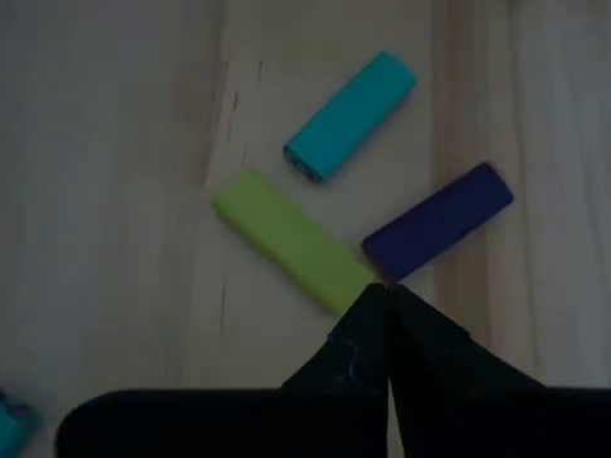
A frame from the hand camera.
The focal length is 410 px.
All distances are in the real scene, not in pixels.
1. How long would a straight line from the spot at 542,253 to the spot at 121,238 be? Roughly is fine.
Looks like 20 centimetres.
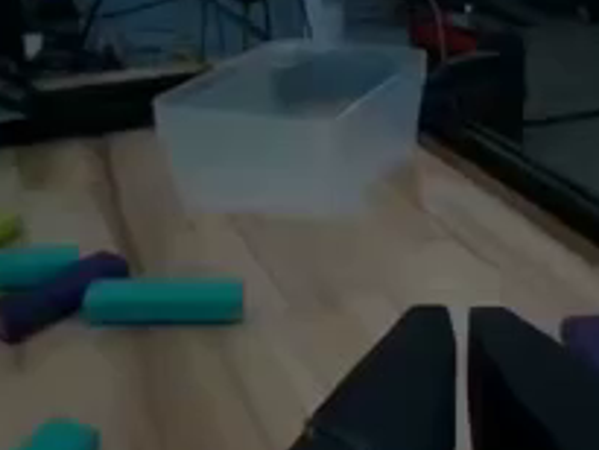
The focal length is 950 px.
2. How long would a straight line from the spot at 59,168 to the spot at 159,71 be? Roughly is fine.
Looks like 21 centimetres.
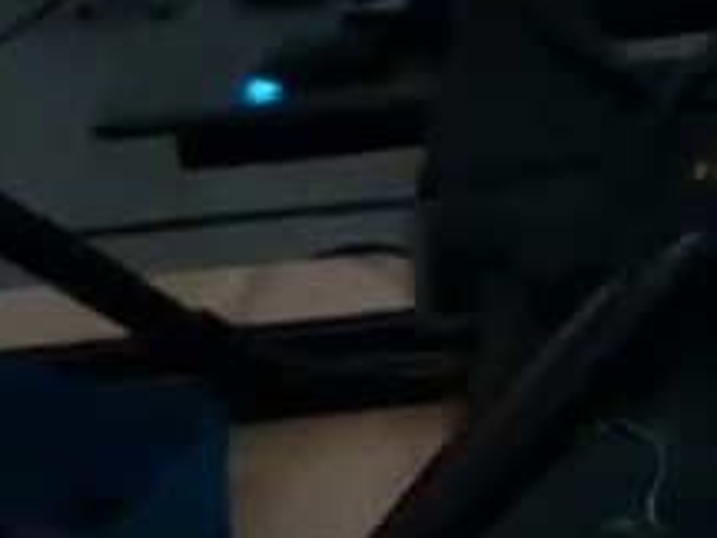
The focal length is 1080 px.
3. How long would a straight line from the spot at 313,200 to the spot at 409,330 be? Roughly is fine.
Looks like 219 centimetres.
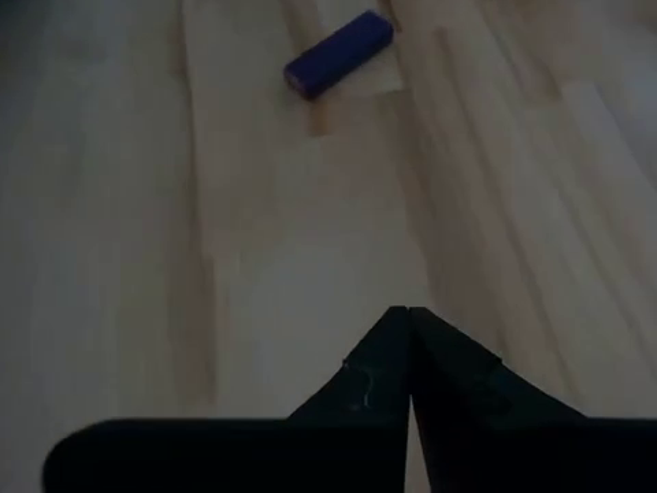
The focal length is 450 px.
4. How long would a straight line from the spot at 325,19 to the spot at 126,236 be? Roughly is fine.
Looks like 20 centimetres.
